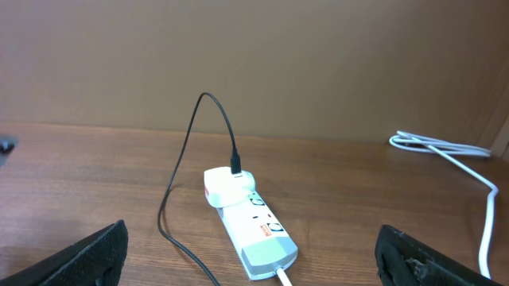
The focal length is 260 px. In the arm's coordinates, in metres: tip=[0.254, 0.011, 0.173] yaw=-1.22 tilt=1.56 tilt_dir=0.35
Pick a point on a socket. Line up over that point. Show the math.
Socket: pixel (250, 226)
Going straight down, the gripper lands: below the image
Error right in the image ≈ 0.005 m
Error up in the image ≈ 0.177 m
Image right, in the arm's axes = (cos(yaw), sin(yaw)) = (cos(-1.22), sin(-1.22)) = (0.344, -0.939)
Image up, in the arm's axes = (-sin(yaw), cos(yaw)) = (0.939, 0.344)
Move = error right × image right + error up × image up = 0.005 × (0.344, -0.939) + 0.177 × (0.939, 0.344) = (0.168, 0.056) m
Target = tip + move = (0.254, 0.011) + (0.168, 0.056) = (0.422, 0.067) m
Distance to move = √(0.168² + 0.056²) = 0.177 m
Lined up to begin with (within 0.02 m)? 0.177 ≥ 0.02, so no
